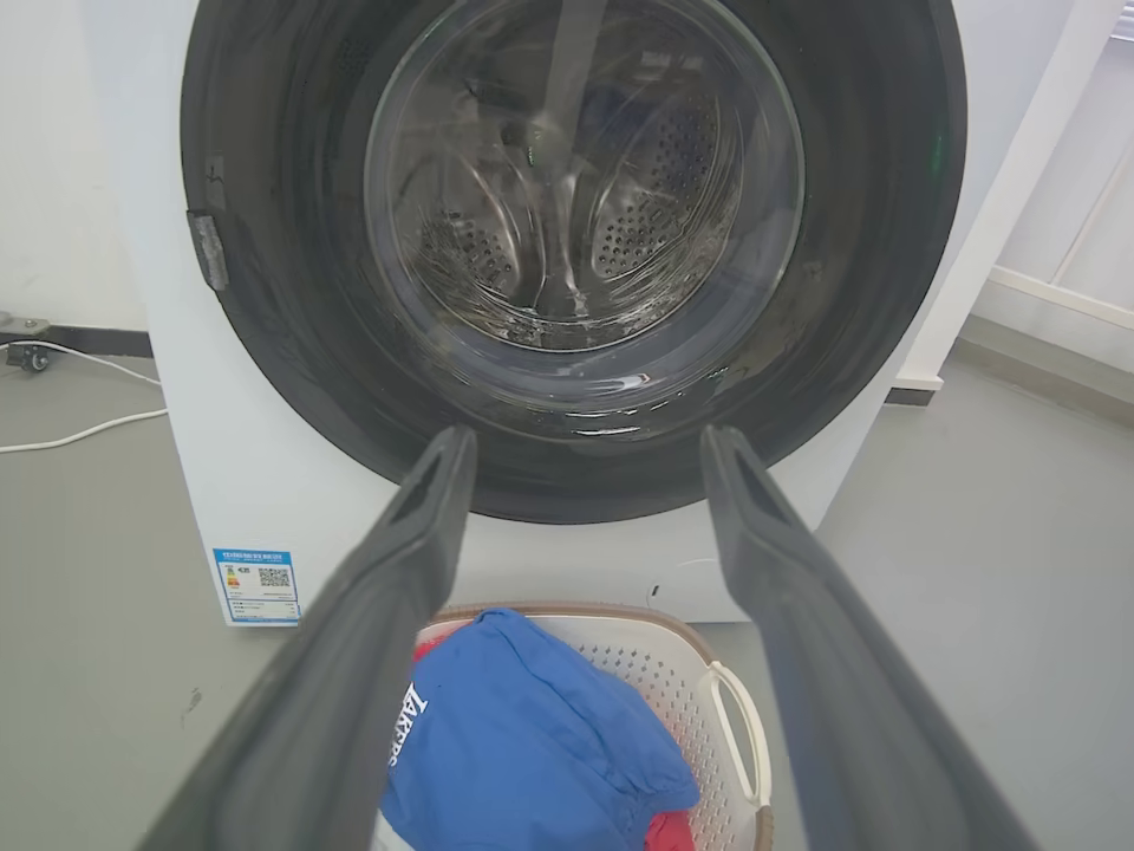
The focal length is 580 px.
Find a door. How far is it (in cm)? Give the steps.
Location: (871, 236)
Edge pixels: (200, 262), (937, 262)
Size in the image = 937 - 200 = 737 px
True size ≈ 48.7 cm
Distance from the camera = focal length · true size / size in the image = 580 · 48.7 / 737 = 38.3 cm
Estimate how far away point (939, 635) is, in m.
0.787
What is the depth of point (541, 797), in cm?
43.3
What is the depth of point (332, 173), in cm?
36.7
